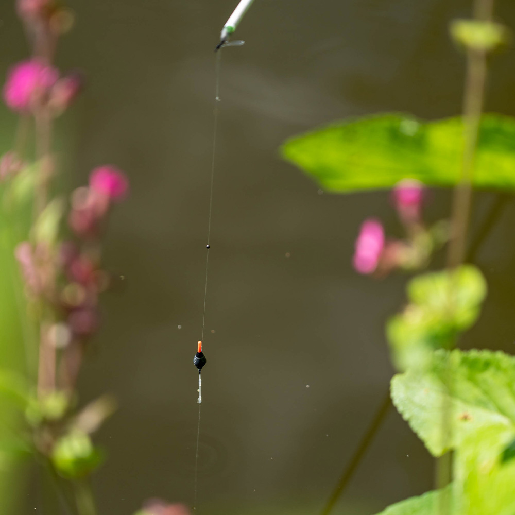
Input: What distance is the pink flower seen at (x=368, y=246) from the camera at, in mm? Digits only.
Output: 299
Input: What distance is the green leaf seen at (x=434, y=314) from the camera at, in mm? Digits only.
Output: 294
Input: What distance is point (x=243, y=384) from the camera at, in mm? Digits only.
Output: 327
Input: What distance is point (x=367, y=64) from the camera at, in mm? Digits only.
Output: 349
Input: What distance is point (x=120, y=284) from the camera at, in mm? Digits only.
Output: 335
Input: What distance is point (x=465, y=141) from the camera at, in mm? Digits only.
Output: 140
